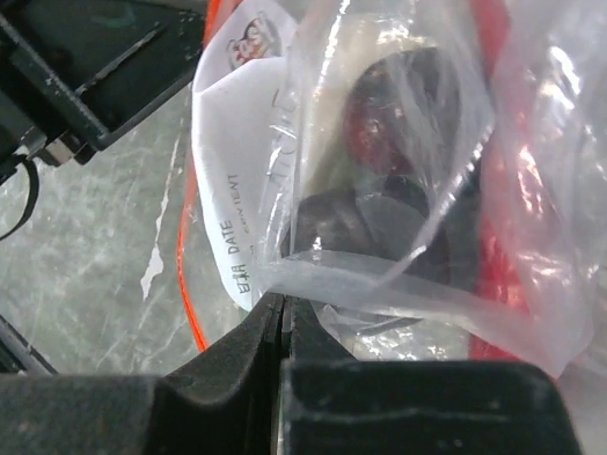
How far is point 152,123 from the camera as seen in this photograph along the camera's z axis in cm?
31.0

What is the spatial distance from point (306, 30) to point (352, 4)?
2.4 centimetres

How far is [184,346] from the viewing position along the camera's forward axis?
282 millimetres

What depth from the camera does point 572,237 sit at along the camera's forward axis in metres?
0.163

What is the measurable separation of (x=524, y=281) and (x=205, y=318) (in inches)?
7.04

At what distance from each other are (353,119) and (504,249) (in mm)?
78

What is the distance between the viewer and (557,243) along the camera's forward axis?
16.3 centimetres

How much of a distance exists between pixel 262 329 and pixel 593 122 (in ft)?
0.462

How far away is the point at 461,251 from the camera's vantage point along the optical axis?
173 mm

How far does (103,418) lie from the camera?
32mm

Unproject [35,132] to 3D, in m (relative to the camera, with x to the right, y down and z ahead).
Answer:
(-0.106, -0.037, 0.179)

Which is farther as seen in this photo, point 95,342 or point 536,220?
point 95,342

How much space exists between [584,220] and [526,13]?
0.081 metres

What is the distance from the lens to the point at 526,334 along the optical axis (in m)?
0.163

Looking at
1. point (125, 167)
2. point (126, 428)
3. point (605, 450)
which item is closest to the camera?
point (126, 428)

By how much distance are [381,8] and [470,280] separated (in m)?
0.121

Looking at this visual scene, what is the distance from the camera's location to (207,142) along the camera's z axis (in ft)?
0.558

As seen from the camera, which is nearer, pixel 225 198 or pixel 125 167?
pixel 225 198

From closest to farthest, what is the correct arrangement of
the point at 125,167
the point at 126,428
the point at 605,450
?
the point at 126,428
the point at 605,450
the point at 125,167

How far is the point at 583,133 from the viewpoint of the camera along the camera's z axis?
0.534 ft

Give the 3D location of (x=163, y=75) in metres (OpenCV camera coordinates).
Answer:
(-0.060, -0.065, 0.196)

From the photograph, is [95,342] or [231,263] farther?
[95,342]

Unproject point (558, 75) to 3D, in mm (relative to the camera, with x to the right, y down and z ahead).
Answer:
(93, -55, 167)
